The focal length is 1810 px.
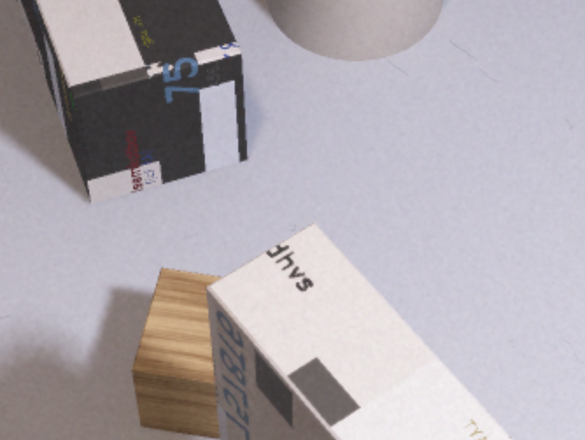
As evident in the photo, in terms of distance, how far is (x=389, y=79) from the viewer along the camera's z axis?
746 mm

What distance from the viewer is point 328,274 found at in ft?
1.58

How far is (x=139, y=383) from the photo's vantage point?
0.63 m

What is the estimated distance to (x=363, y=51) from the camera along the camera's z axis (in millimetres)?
748

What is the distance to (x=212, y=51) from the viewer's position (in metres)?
0.67

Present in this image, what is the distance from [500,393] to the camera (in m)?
0.66

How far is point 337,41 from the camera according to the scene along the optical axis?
29.29 inches

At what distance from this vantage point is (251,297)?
1.566 ft

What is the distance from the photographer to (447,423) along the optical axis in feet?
1.49
